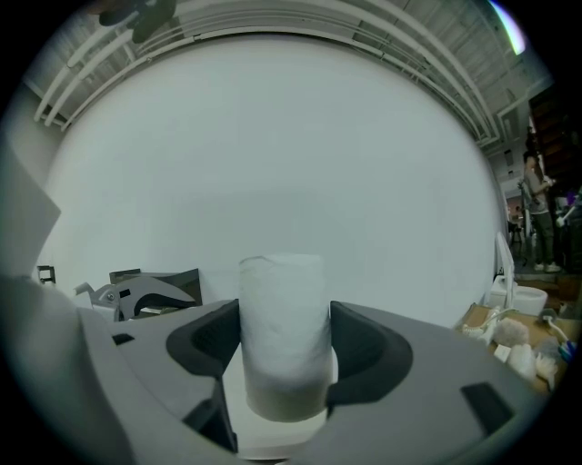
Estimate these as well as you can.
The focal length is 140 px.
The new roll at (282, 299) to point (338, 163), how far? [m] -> roughly 0.315 meters
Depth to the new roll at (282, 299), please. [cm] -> roughly 7.6 centimeters
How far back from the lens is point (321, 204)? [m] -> roughly 0.276 meters
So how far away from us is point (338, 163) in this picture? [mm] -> roughly 289 millimeters
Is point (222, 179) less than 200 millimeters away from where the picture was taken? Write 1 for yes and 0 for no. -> 0
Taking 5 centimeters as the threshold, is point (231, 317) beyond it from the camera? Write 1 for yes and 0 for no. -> 1
